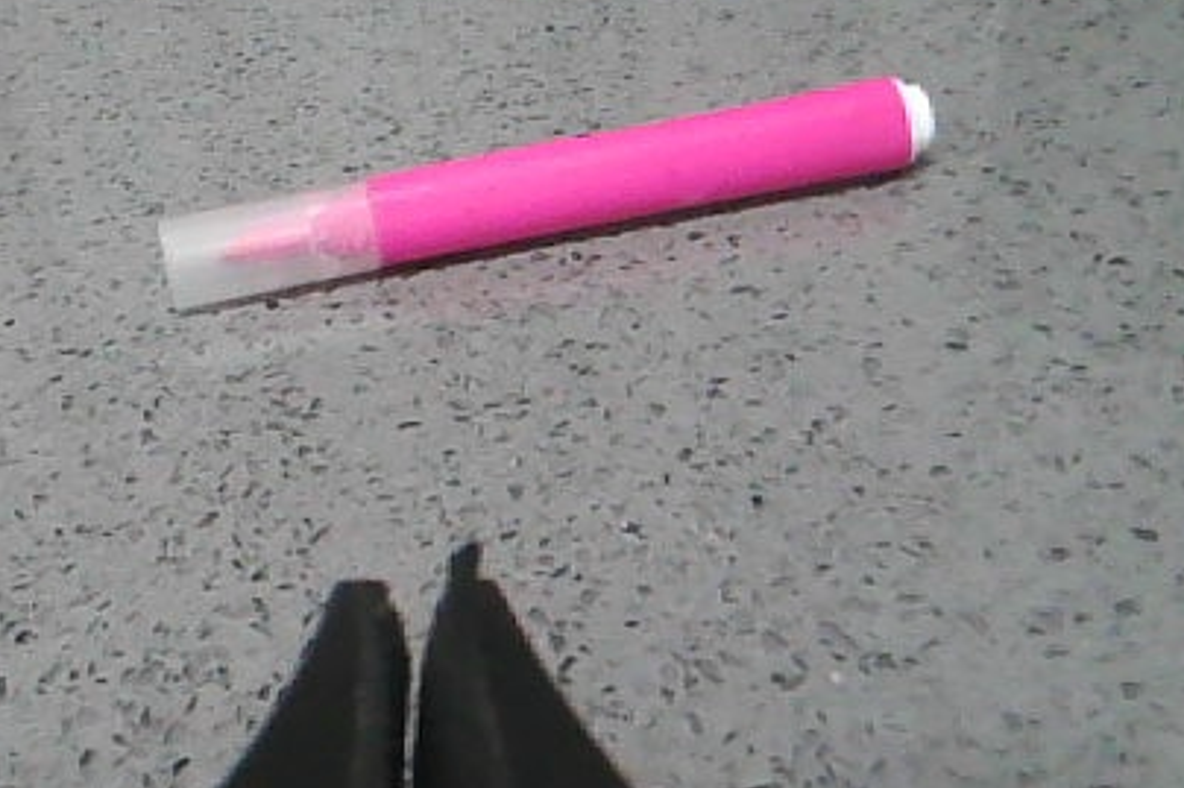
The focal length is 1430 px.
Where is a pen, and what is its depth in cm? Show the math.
Location: (546, 191)
Endpoints: (165, 266), (934, 117)
Size in the image = sqrt((934 - 165)^2 + (266 - 117)^2) = 783 px
True size ≈ 12.9 cm
Depth = focal length * true size / size in the image = 1430 * 12.9 / 783 = 23.6 cm
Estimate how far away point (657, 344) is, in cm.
21.2
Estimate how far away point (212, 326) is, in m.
0.230
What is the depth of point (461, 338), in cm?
22.0
